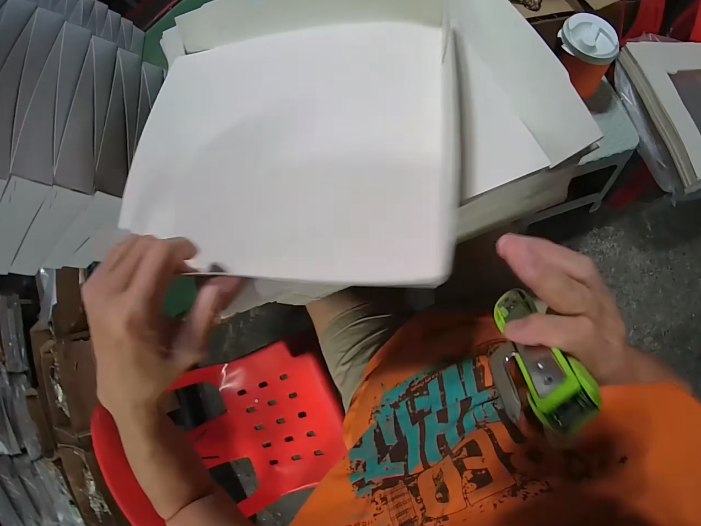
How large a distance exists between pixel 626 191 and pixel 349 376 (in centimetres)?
106.4

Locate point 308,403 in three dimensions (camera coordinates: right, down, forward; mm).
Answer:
(-109, 335, 766)

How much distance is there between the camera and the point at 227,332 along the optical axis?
133.4 cm

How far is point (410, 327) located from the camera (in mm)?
517

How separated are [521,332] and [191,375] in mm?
865

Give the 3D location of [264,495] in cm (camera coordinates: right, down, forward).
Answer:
(-25.9, 61.2, 73.1)

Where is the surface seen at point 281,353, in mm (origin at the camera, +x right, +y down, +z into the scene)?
(-172, 217, 793)

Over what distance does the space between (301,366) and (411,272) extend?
64.5 centimetres

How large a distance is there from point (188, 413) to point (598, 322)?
1.442 m

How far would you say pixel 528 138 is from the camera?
21.4 centimetres

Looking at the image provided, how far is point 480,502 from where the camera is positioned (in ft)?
0.582

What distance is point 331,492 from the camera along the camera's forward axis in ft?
0.841

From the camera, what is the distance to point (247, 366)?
83.2 cm

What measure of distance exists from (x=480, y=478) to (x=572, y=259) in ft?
0.564

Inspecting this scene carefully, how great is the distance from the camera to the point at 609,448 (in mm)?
169

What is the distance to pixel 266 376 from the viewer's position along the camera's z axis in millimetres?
812

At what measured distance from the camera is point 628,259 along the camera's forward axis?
2.777 ft
